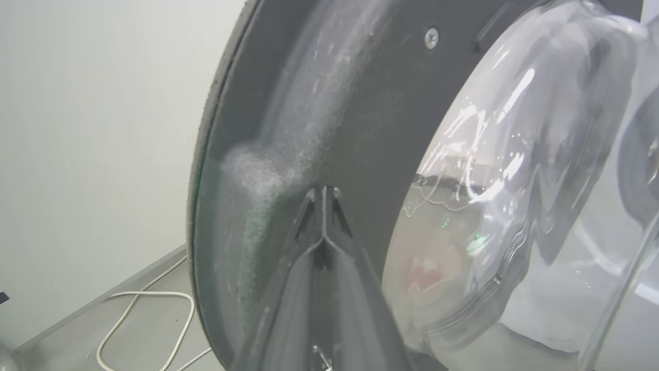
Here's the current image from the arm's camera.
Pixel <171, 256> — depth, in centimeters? about 91 centimeters
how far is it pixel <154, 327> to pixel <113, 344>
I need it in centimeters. about 10 centimeters
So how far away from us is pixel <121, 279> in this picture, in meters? about 0.82 meters
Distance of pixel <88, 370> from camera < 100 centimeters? yes
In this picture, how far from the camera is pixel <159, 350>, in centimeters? about 66 centimeters
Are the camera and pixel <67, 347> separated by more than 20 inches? yes
